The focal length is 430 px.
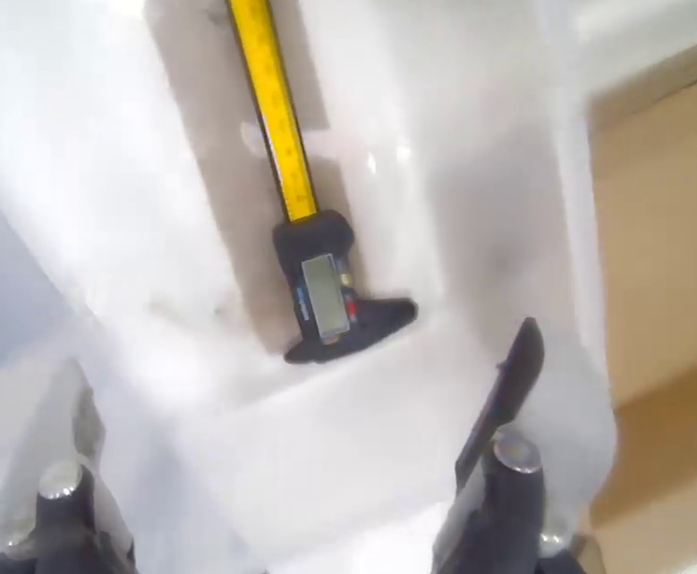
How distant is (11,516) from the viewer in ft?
0.228

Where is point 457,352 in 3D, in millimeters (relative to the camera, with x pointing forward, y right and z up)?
(253, 62, -38)

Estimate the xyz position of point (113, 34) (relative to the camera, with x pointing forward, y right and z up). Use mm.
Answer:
(164, -91, 98)

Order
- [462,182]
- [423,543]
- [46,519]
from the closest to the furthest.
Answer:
1. [46,519]
2. [462,182]
3. [423,543]

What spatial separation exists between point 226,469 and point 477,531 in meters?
0.212

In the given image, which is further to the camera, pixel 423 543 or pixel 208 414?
pixel 423 543

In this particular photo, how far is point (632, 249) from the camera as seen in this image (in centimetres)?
25.6

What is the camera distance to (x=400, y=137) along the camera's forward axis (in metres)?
0.204

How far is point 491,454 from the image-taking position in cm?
8.3

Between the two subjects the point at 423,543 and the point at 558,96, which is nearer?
the point at 558,96

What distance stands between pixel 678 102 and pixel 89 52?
0.889 ft

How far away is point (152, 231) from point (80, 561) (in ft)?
0.509

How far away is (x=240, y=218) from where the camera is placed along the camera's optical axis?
0.198 m

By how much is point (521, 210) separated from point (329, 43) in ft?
0.396

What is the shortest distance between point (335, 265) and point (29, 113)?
5.54 inches

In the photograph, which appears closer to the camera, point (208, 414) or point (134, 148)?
point (134, 148)

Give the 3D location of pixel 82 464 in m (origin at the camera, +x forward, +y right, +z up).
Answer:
(0.079, -0.055, -0.036)

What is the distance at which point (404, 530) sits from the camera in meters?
0.301

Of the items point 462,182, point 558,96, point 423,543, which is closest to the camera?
point 558,96

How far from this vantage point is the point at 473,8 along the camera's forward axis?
0.194 meters

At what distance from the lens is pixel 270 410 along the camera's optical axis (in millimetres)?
238

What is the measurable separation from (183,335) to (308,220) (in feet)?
0.283

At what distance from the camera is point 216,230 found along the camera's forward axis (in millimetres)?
197
